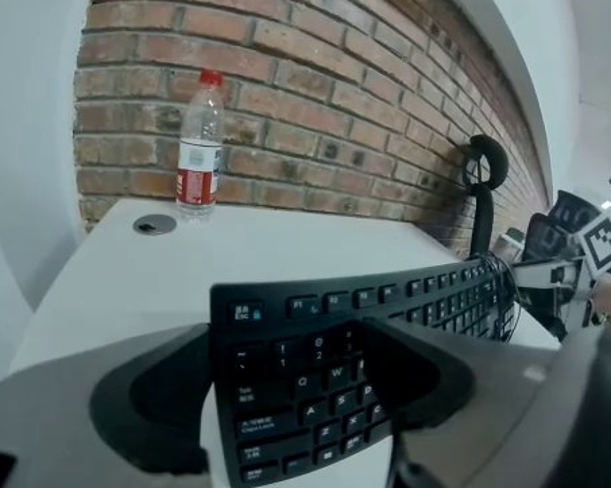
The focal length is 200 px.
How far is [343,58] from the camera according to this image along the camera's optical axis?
31.0 cm

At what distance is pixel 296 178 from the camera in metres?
0.416

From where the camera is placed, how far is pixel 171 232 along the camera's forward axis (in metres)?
0.259

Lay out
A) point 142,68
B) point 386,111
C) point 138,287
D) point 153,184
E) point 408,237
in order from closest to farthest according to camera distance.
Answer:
point 138,287, point 142,68, point 153,184, point 386,111, point 408,237

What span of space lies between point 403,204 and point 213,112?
1.867 ft

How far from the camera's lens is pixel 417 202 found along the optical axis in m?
0.625

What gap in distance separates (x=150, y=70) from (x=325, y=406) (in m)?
0.460

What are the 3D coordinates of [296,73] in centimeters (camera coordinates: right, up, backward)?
(-1.0, 30.8, -29.8)

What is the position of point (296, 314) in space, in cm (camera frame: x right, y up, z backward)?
(-0.4, -3.7, -10.4)

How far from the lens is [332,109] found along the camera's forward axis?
36.3 cm

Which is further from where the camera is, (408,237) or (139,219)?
(408,237)

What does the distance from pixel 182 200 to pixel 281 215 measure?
0.654 feet

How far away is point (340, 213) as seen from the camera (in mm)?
516

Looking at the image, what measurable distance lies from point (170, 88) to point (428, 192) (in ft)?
2.432

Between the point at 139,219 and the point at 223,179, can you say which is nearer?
the point at 139,219

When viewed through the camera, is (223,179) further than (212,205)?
Yes

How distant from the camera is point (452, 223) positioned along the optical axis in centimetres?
80.3

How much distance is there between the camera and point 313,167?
0.417 metres

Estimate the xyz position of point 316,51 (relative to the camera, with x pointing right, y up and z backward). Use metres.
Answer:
(0.029, 0.353, -0.286)

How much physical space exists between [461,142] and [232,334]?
847 millimetres

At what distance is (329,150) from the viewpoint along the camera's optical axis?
1.345ft

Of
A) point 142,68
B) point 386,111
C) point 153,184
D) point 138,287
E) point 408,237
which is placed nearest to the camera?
point 138,287

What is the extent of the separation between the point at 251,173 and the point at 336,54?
0.293 meters
